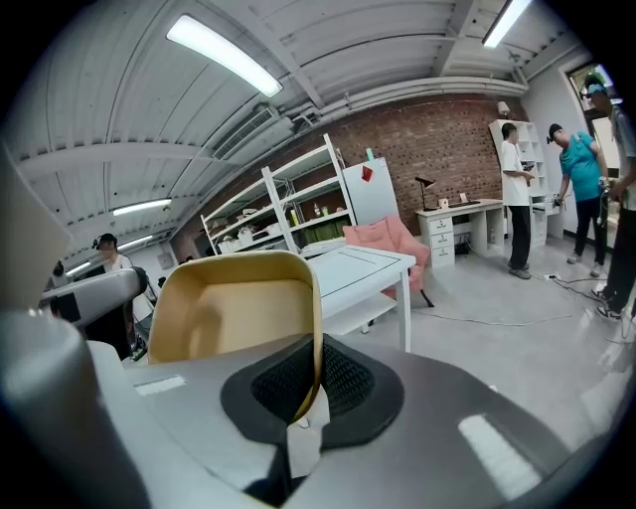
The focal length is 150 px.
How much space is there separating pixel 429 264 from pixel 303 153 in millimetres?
2742

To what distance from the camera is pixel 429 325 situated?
1035 mm

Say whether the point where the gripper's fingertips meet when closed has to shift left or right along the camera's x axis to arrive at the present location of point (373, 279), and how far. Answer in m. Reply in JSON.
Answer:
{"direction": "right", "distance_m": 0.201}

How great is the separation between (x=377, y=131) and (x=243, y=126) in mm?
2030

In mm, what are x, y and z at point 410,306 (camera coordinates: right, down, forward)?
(938, 474, 1327)

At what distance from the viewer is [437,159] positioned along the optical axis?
1.69 metres

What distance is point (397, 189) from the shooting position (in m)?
2.09

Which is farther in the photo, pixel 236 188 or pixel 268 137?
pixel 236 188

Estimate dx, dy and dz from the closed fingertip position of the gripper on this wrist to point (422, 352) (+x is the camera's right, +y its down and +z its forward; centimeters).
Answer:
(77.9, 62.7, 75.3)

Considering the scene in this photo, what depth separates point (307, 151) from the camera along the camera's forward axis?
2.31 metres

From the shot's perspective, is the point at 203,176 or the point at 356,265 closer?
the point at 356,265

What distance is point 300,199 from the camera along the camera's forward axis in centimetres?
241.6

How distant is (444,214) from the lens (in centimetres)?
150.0

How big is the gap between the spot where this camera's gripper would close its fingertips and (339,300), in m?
0.38

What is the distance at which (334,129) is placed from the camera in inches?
80.25

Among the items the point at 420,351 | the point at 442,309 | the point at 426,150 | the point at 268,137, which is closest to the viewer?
the point at 420,351

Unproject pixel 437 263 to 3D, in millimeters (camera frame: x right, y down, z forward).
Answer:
(1652, 62, 1737)

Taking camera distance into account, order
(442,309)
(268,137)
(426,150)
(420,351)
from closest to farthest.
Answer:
1. (420,351)
2. (442,309)
3. (426,150)
4. (268,137)

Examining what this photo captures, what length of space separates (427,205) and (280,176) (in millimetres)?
2401

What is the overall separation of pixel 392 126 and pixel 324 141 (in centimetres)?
112.6

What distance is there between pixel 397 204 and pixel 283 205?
184.4 cm

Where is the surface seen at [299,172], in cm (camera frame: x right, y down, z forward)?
(-30.3, -148.9, 234.8)

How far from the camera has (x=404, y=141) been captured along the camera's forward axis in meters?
1.77

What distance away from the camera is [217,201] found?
3.39 m

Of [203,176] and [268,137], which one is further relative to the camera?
[203,176]

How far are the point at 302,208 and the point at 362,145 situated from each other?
1487mm

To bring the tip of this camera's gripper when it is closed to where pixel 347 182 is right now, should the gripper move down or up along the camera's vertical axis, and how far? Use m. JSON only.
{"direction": "up", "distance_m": 1.013}
